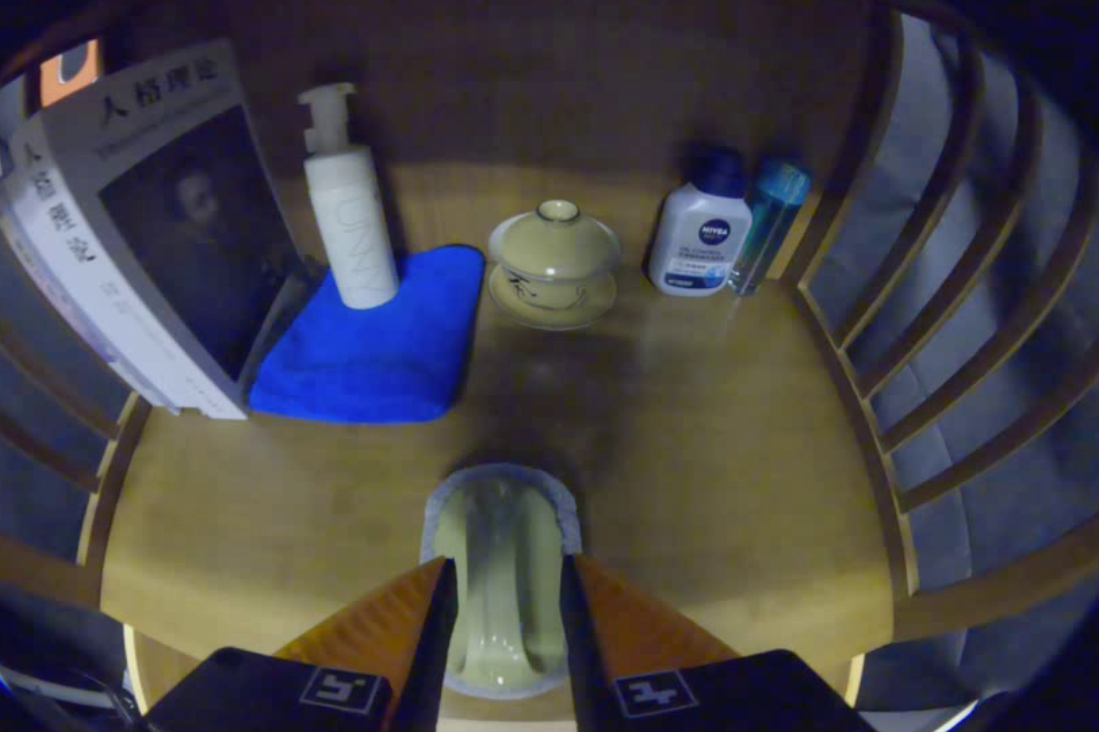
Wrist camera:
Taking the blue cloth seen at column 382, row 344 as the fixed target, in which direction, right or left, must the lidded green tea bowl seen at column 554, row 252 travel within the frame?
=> left
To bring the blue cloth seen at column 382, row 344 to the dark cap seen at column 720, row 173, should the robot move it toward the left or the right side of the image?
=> right
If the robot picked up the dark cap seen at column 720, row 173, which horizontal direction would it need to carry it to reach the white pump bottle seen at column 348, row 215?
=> left
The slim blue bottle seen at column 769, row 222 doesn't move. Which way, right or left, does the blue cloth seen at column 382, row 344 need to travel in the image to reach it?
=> right
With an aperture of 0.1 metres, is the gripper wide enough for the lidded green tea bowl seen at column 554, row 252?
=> yes
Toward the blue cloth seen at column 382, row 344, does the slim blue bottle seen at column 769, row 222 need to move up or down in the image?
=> down
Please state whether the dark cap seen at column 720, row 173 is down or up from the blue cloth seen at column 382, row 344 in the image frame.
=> up
